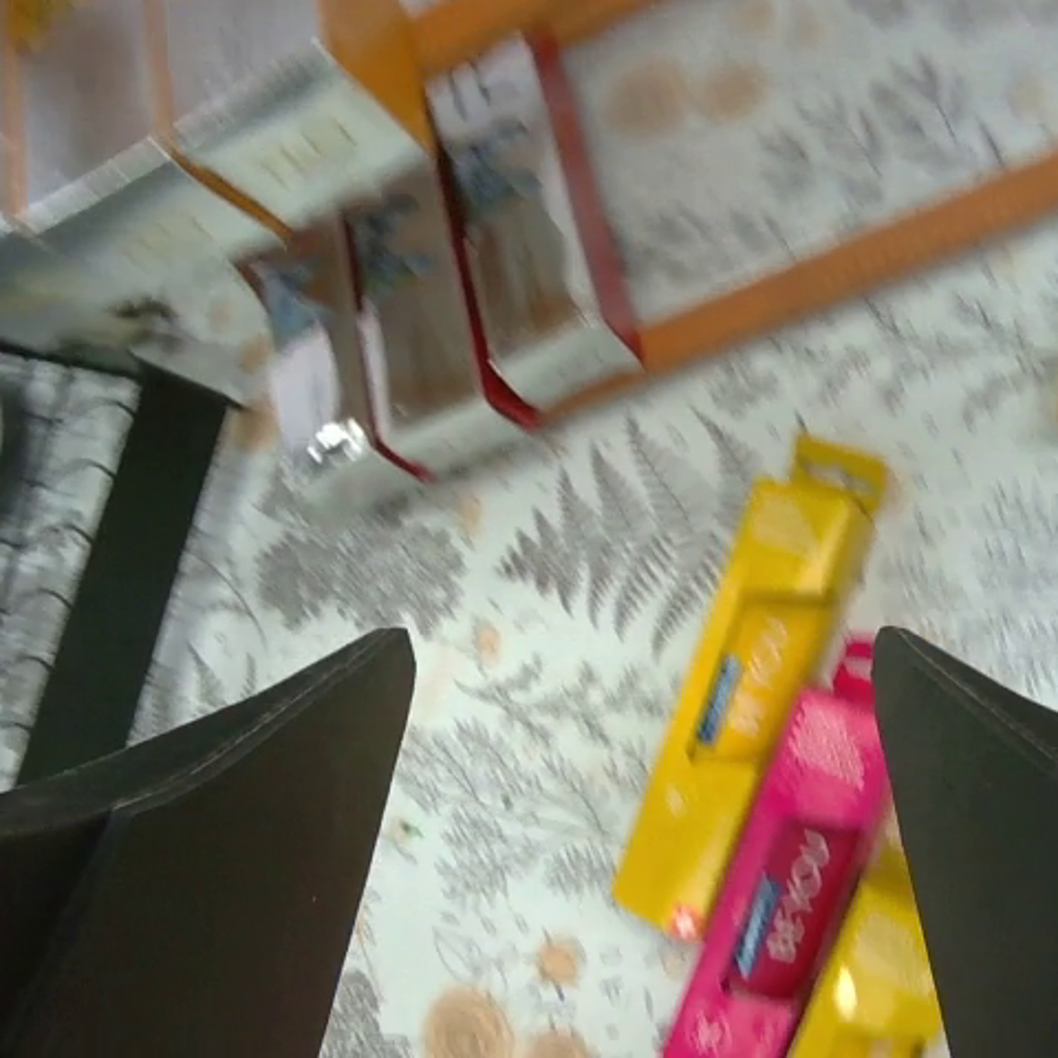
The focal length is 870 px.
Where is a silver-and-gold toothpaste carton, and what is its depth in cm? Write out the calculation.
Location: (289, 98)
Edge pixels: (164, 114), (426, 114)
Size in the image = 426 - 164 = 262 px
Actual size: about 6.1 cm
Depth = focal length * actual size / size in the image = 870 * 6.1 / 262 = 20.3 cm
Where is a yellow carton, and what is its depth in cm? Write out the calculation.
Location: (805, 530)
Edge pixels: (665, 928), (836, 447)
Size in the image = sqrt((836 - 665)^2 + (928 - 447)^2) = 510 px
Actual size: about 17.7 cm
Depth = focal length * actual size / size in the image = 870 * 17.7 / 510 = 30.2 cm
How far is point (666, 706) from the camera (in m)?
0.340
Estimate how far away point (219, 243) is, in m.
0.230
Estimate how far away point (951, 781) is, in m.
0.112
